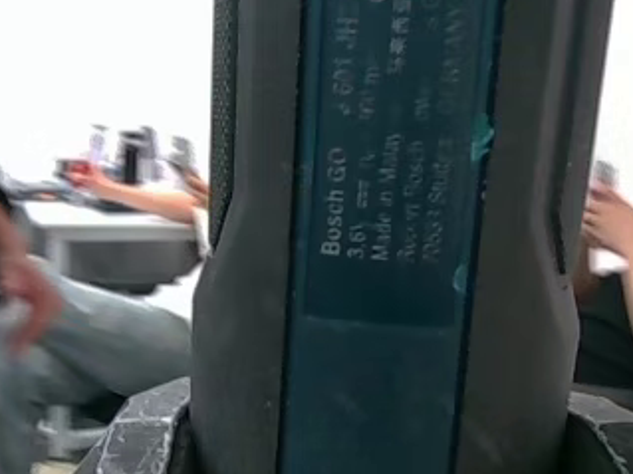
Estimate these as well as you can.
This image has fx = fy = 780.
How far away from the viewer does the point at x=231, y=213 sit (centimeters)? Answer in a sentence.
It's about 6.7 centimeters away.
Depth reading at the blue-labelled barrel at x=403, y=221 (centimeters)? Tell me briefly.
6.2 centimeters or so.
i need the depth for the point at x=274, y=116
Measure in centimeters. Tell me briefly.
6.3 centimeters.
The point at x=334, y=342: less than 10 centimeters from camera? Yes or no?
Yes.
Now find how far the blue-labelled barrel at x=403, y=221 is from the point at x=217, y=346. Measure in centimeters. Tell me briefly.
Straight line: 2.1 centimeters.
